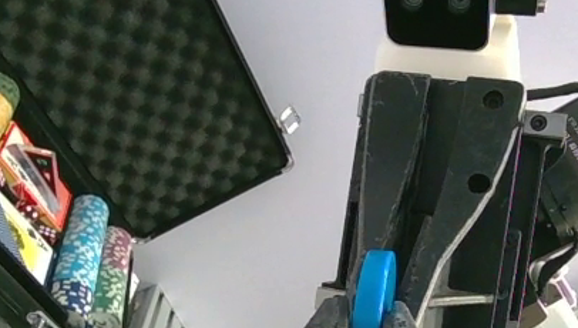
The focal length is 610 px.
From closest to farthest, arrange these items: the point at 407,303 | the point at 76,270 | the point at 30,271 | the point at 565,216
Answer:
the point at 407,303, the point at 565,216, the point at 30,271, the point at 76,270

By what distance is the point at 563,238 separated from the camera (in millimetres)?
302

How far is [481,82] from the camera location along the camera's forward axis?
0.699 ft

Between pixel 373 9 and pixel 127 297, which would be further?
pixel 373 9

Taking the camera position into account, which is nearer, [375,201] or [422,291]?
[422,291]

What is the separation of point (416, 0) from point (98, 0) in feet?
1.472

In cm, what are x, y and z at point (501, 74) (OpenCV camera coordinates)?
(8.4, -3.5, 23.6)

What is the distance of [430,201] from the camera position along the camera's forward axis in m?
0.200

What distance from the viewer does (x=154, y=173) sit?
2.315 feet

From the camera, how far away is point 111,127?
672 millimetres

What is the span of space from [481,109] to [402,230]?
2.07 inches

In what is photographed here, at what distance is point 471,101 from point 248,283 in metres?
0.677

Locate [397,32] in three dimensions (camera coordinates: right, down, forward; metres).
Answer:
(0.044, -0.052, 0.249)

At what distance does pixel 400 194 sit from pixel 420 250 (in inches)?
0.97

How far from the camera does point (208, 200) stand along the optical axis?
0.736 meters

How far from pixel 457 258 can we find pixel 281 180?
23.65 inches

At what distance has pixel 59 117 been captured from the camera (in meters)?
0.655

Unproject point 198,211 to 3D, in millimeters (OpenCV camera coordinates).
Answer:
(-103, 57, 733)

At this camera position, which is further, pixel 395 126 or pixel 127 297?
pixel 127 297

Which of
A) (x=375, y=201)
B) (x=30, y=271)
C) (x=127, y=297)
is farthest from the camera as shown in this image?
(x=127, y=297)

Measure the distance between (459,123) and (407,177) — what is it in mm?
27

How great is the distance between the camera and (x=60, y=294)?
0.531 meters

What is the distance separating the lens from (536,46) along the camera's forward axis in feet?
2.456
